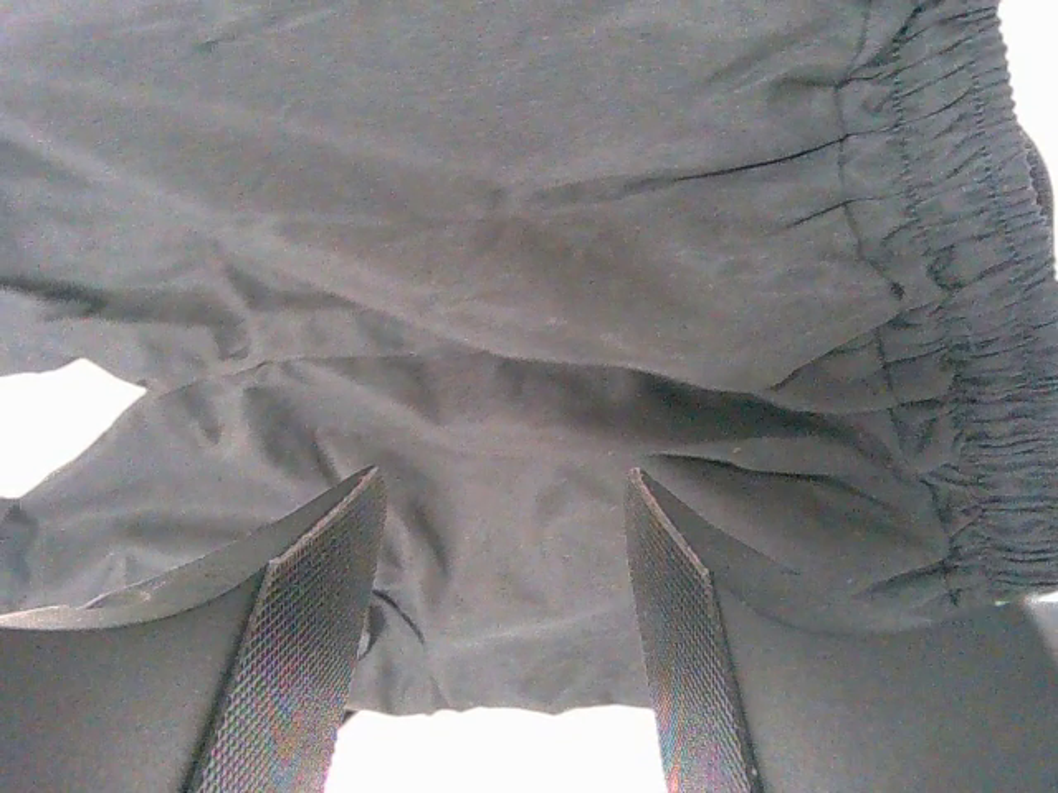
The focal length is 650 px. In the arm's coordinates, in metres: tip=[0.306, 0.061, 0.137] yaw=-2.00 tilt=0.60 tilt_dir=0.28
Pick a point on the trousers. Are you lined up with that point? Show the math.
Trousers: at (546, 246)
Where the gripper would land if lowered straight down: (630, 341)
Gap right in the image ≈ -0.037 m
Gap up in the image ≈ 0.029 m
Image right, in the arm's axes = (cos(yaw), sin(yaw)) = (cos(-2.00), sin(-2.00)) = (-0.416, -0.909)
Image up, in the arm's axes = (-sin(yaw), cos(yaw)) = (0.909, -0.416)
Move = gap right × image right + gap up × image up = -0.037 × (-0.416, -0.909) + 0.029 × (0.909, -0.416) = (0.042, 0.022) m
Target = tip + move = (0.306, 0.061) + (0.042, 0.022) = (0.348, 0.083) m
Length of the move = √(0.042² + 0.022²) = 0.047 m
Lined up (within 0.02 m)? 0.047 ≥ 0.02, so no
